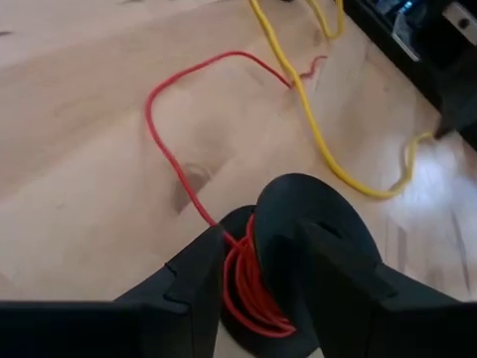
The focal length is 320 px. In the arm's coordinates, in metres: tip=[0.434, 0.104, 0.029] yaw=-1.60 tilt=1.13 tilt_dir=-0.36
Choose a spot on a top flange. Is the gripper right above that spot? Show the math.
Top flange: pixel (310, 203)
Spot straight below the gripper: (257, 238)
Error right in the image: about 0.019 m
Error up in the image: about 0.016 m
Image right, in the arm's axes = (cos(yaw), sin(yaw)) = (cos(-1.60), sin(-1.60)) = (-0.029, -1.000)
Image up, in the arm's axes = (-sin(yaw), cos(yaw)) = (1.000, -0.029)
Move = error right * image right + error up * image up = 0.019 * (-0.029, -1.000) + 0.016 * (1.000, -0.029) = (0.015, -0.019) m
Target = tip + move = (0.434, 0.104) + (0.015, -0.019) = (0.449, 0.085) m
Length of the move = sqrt(0.015^2 + (-0.019)^2) = 0.024 m
Lined up (within 0.02 m)? 0.024 >= 0.02, so no
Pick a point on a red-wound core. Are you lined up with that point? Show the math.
Red-wound core: pixel (240, 268)
Spot straight below the gripper: (257, 238)
Error right in the image: about 0.000 m
Error up in the image: about -0.008 m
Image right, in the arm's axes = (cos(yaw), sin(yaw)) = (cos(-1.60), sin(-1.60)) = (-0.029, -1.000)
Image up, in the arm's axes = (-sin(yaw), cos(yaw)) = (1.000, -0.029)
Move = error right * image right + error up * image up = 0.000 * (-0.029, -1.000) + (-0.008) * (1.000, -0.029) = (-0.008, 0.000) m
Target = tip + move = (0.434, 0.104) + (-0.008, 0.000) = (0.426, 0.104) m
Length of the move = sqrt((-0.008)^2 + 0.000^2) = 0.008 m
Lined up (within 0.02 m)? 0.008 < 0.02, so yes
